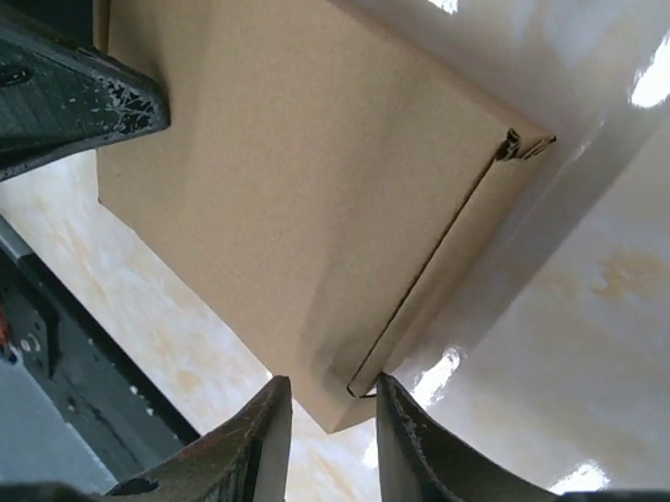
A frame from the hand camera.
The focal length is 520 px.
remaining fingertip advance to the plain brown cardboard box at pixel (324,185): 2.7 cm
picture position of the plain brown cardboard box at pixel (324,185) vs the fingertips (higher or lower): higher
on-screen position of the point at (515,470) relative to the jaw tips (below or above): below
